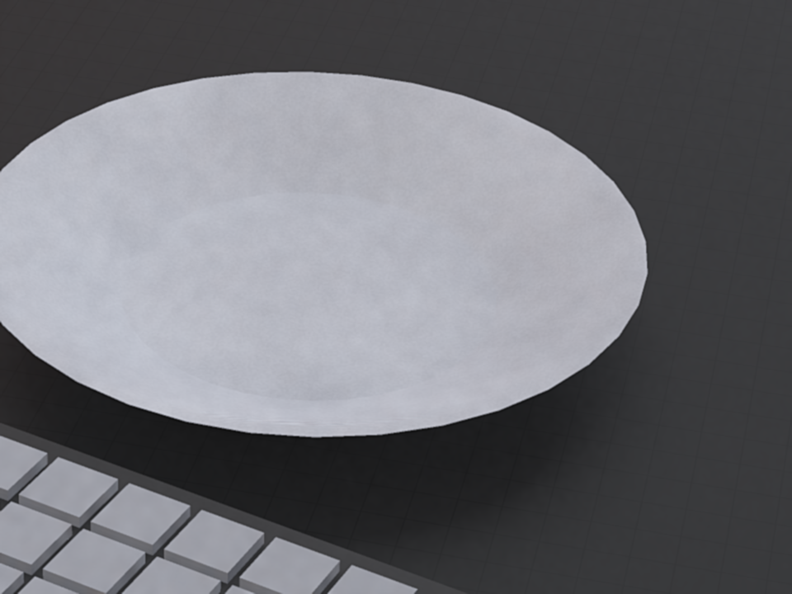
### Tell me which of the plate at (313, 254) and the spot at pixel (705, 39) sits nearer to the lens.
The plate at (313, 254)

### Tell me which of the spot at pixel (775, 317) and the spot at pixel (127, 1) sits nearer to the lens.
The spot at pixel (775, 317)

### Where along the depth axis is the spot at pixel (769, 124), counting from the camera? No need to be exact.
78 cm

### How far are the spot at pixel (775, 317) and the plate at (313, 254) from each other? No need to be exact.
12 cm

### How far from the camera would you say the spot at pixel (685, 181) is? No need to be exact.
75 cm

### Work out how far the spot at pixel (705, 39) is from the spot at pixel (685, 181). No need to be exact.
9 cm

### How long would a straight line from the spot at pixel (769, 124) to the spot at pixel (305, 261) be? No need to be exact.
16 cm

